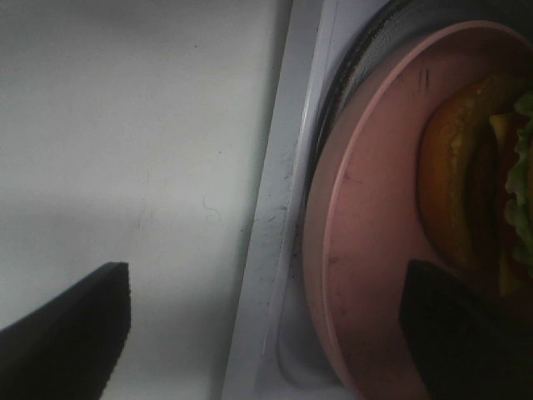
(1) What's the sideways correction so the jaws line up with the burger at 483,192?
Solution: 10.8 cm right
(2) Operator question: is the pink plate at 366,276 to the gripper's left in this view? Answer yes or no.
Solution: No
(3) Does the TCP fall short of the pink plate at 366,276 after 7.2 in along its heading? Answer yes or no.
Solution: No
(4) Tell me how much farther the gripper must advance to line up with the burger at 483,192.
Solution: Roughly 8.7 cm
